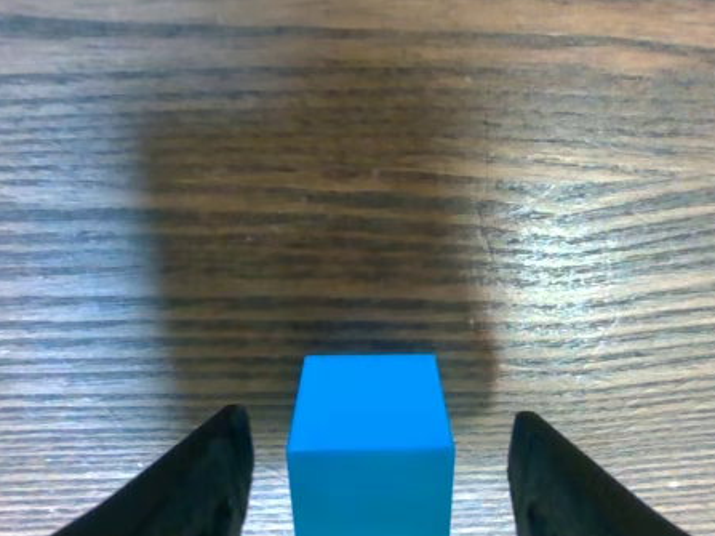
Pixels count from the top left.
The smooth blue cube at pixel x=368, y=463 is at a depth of 7.8cm.
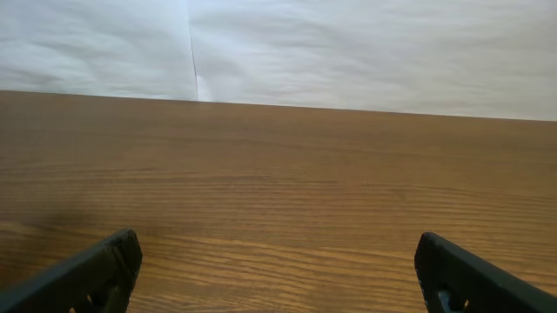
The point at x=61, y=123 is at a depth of 54.2cm.
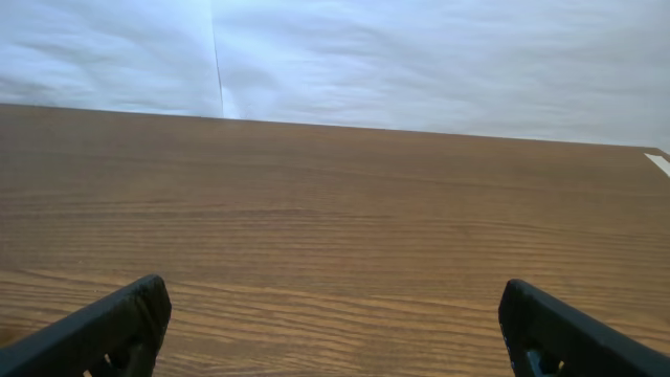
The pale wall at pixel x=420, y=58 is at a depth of 56.3cm.
